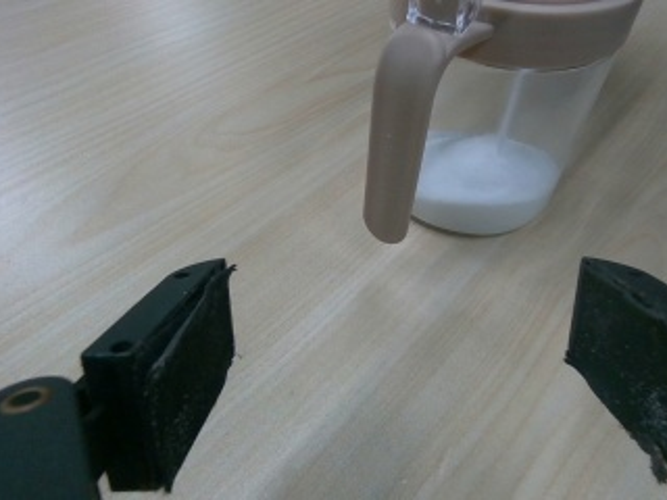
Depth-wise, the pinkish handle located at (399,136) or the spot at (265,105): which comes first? The pinkish handle located at (399,136)
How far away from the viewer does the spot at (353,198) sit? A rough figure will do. About 21 centimeters
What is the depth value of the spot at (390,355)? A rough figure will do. About 16 centimeters
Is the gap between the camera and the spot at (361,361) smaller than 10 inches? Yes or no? Yes
